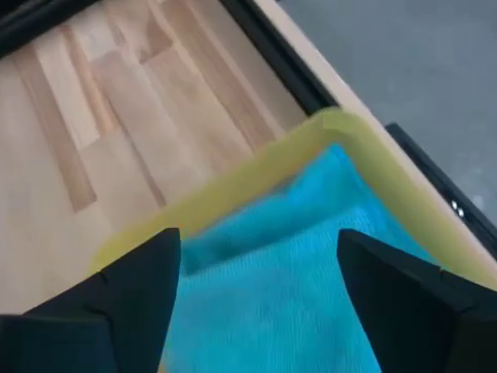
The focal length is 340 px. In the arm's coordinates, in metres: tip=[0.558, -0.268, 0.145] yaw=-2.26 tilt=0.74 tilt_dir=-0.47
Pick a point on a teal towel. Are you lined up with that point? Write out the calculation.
Teal towel: pixel (264, 319)
Where the gripper would land if lowered vertically: (285, 271)
Offset right in the picture ≈ -0.013 m
Offset up in the picture ≈ -0.025 m
Picture right, in the arm's axes = (cos(yaw), sin(yaw)) = (cos(-2.26), sin(-2.26)) = (-0.636, -0.772)
Picture up, in the arm's axes = (-sin(yaw), cos(yaw)) = (0.772, -0.636)
Move = offset right · picture right + offset up · picture up = -0.013 · (-0.636, -0.772) + (-0.025) · (0.772, -0.636) = (-0.011, 0.026) m
New position = tip + move = (0.558, -0.268) + (-0.011, 0.026) = (0.547, -0.242) m
Length of the move = √((-0.011)² + 0.026²) = 0.028 m
Lined up (within 0.02 m)? 0.028 ≥ 0.02, so no
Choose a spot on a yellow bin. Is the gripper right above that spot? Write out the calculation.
Yellow bin: pixel (400, 185)
Where the gripper would land if lowered vertically: (285, 271)
Offset right in the picture ≈ 0.065 m
Offset up in the picture ≈ 0.045 m
Picture right, in the arm's axes = (cos(yaw), sin(yaw)) = (cos(-2.26), sin(-2.26)) = (-0.636, -0.772)
Picture up, in the arm's axes = (-sin(yaw), cos(yaw)) = (0.772, -0.636)
Move = offset right · picture right + offset up · picture up = 0.065 · (-0.636, -0.772) + 0.045 · (0.772, -0.636) = (-0.007, -0.079) m
New position = tip + move = (0.558, -0.268) + (-0.007, -0.079) = (0.551, -0.347) m
Length of the move = √((-0.007)² + (-0.079)²) = 0.079 m
Lined up (within 0.02 m)? 0.079 ≥ 0.02, so no
